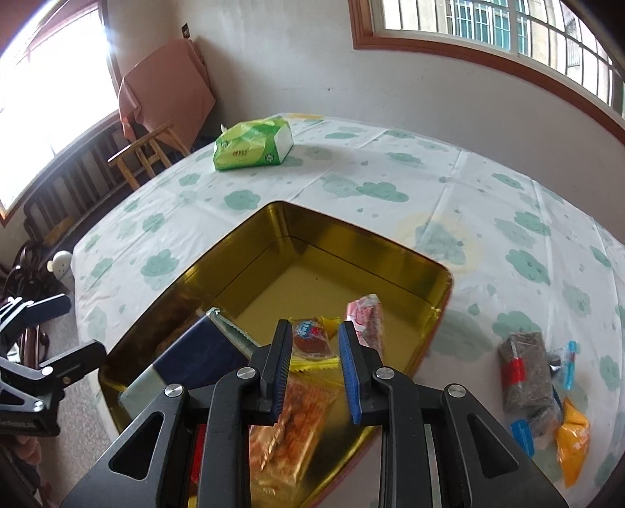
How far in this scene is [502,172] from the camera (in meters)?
0.321

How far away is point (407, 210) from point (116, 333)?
37.7 centimetres

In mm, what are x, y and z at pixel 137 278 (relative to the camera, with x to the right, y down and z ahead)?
(-230, 18, 254)

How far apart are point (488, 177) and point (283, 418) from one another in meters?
0.439

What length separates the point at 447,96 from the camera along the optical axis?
73.9 cm

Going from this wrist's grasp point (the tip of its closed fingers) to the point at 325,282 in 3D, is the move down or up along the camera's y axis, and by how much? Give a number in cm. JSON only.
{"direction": "up", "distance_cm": 2.1}

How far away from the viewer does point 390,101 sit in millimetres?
938

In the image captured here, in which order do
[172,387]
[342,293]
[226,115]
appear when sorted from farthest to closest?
[226,115]
[342,293]
[172,387]

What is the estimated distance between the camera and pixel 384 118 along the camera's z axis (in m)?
1.025

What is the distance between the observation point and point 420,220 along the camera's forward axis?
255mm

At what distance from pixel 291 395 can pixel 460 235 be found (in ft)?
0.773

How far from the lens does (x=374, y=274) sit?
21.2cm

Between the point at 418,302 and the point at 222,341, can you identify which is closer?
the point at 222,341

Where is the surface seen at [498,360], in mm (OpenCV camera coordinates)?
(151, 78, 142)

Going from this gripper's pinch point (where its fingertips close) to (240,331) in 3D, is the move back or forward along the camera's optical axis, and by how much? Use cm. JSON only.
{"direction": "forward", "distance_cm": 2.5}

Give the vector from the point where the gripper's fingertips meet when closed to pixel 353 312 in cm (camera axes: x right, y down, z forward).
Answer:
(2.6, -0.5, 3.0)

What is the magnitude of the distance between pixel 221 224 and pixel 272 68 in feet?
5.105

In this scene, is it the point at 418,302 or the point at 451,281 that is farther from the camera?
the point at 418,302

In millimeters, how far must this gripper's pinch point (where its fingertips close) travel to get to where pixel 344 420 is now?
74

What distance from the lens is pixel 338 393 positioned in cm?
14.8

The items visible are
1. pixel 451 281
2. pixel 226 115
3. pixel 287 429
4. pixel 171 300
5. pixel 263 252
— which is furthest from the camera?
pixel 226 115

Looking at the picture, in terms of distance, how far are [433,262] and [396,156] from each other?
0.945ft

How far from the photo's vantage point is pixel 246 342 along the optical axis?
15.3 cm

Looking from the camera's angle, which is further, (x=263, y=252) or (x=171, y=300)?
(x=263, y=252)

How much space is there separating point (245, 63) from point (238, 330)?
1.958m

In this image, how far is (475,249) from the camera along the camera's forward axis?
0.718 feet

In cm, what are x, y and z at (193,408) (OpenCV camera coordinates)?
(-4.0, 4.8, 6.2)
